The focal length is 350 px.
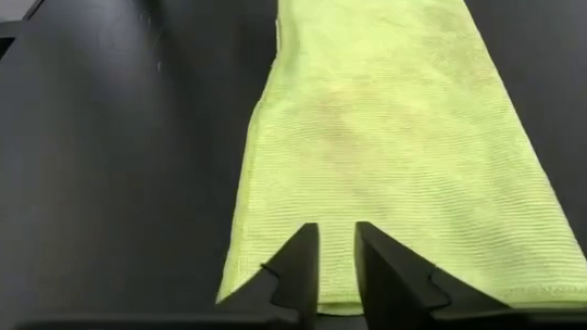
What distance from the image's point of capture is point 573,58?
241 mm

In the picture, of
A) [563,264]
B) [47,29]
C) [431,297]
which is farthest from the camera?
[47,29]

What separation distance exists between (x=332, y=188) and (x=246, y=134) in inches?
2.64

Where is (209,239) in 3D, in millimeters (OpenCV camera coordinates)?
(-43, 38, 180)

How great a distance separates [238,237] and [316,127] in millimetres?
84

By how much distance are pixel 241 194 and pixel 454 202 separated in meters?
0.113

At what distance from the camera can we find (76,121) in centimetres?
24.1

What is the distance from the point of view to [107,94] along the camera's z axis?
0.254 metres

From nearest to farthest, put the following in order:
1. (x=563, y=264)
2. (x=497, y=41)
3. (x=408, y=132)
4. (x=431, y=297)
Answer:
(x=431, y=297), (x=563, y=264), (x=408, y=132), (x=497, y=41)

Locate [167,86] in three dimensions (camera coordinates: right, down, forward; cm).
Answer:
(-9.0, -5.6, 25.5)

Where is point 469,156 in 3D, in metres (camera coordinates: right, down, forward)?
(0.099, -0.005, 0.197)

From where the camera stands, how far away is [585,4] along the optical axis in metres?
0.274

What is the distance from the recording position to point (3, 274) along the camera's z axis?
0.177m

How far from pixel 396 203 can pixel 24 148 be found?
0.234m

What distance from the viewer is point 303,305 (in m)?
0.065

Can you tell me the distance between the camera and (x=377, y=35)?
26.8 cm

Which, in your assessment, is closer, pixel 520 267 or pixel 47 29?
pixel 520 267

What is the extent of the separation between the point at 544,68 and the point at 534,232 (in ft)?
0.439

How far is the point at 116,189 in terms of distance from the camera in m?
0.204

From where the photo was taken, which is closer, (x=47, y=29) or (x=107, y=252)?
(x=107, y=252)

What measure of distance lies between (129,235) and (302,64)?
16.0 cm

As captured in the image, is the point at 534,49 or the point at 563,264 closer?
the point at 563,264

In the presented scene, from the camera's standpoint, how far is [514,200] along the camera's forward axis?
17.7 cm
